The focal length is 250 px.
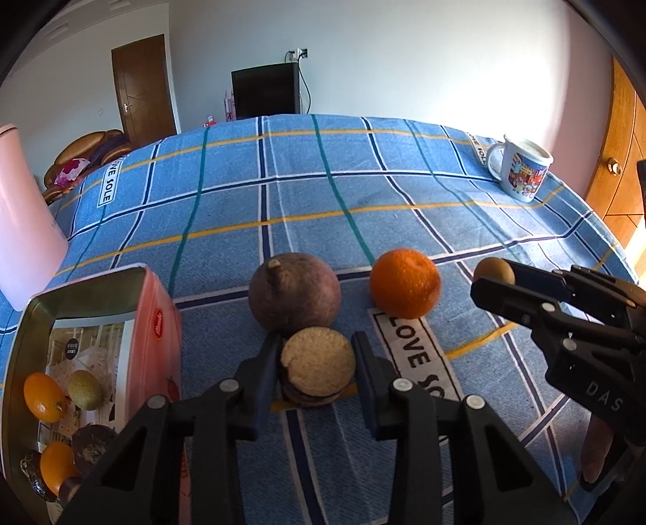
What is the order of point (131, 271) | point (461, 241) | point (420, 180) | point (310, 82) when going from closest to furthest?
1. point (131, 271)
2. point (461, 241)
3. point (420, 180)
4. point (310, 82)

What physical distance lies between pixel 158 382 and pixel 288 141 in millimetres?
303

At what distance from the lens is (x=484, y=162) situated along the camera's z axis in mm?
337

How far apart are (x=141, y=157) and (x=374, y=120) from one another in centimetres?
35.4

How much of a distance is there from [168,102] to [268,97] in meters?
2.984

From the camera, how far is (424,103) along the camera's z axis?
34.83 inches

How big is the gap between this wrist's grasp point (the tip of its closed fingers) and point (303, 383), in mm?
36

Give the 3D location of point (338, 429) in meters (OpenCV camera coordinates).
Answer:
(0.011, 0.076, 0.106)

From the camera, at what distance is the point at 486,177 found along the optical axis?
12.99 inches

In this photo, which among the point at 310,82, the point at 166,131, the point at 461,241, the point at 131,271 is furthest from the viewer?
the point at 166,131

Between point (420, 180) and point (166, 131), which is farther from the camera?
point (166, 131)

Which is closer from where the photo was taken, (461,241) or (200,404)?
(200,404)

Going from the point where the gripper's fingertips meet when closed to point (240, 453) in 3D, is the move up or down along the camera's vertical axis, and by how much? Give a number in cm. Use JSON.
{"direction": "down", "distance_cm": 5.2}

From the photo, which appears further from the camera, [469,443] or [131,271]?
[131,271]

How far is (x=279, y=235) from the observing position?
8.08 inches

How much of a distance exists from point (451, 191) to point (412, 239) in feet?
0.460

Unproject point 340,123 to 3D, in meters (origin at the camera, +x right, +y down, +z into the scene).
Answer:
(0.035, -0.220, 0.306)

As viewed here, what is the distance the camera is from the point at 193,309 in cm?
15.4

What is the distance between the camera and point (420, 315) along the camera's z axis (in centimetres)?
13.8

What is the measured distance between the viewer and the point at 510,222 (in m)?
0.240

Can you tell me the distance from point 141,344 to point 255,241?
13.0 cm

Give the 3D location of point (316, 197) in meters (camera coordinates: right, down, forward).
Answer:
(0.000, -0.083, 0.250)

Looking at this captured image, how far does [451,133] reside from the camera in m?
0.338

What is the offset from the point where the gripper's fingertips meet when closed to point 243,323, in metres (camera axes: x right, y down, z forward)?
(-0.045, -0.005, 0.018)

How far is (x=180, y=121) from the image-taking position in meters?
3.018

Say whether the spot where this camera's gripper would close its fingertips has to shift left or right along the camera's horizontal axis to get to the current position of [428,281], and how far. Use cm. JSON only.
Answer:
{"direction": "right", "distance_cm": 6.6}

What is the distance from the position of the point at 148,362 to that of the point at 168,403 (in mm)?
41
